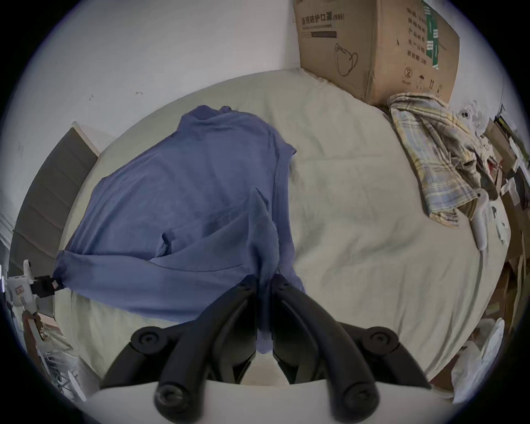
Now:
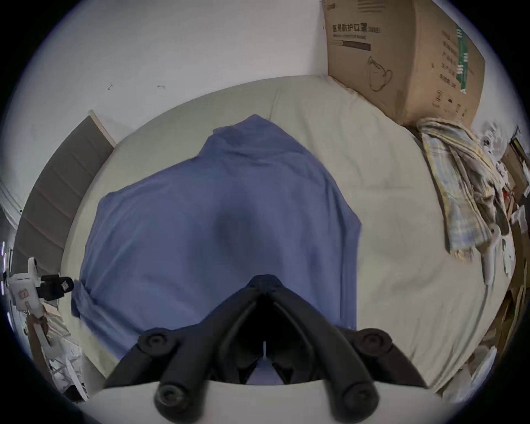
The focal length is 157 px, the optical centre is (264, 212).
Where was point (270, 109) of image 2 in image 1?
[240, 101]
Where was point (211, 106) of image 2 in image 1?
[186, 106]
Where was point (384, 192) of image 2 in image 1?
[347, 161]
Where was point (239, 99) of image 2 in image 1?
[212, 96]
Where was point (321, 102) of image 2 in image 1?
[289, 91]
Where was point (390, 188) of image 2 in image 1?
[354, 157]
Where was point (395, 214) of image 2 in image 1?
[361, 180]
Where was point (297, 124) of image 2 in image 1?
[263, 111]
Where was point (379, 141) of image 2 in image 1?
[344, 118]
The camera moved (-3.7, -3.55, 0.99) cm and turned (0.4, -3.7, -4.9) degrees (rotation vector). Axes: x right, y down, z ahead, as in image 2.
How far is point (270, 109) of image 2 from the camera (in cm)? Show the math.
Match in image 1: (240, 101)
Lens distortion: too large to triangulate
Depth by eye ~ 38.3 cm
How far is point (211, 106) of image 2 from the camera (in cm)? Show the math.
Match in image 1: (186, 106)
Lens distortion: too large to triangulate
Depth by eye ~ 50.3 cm
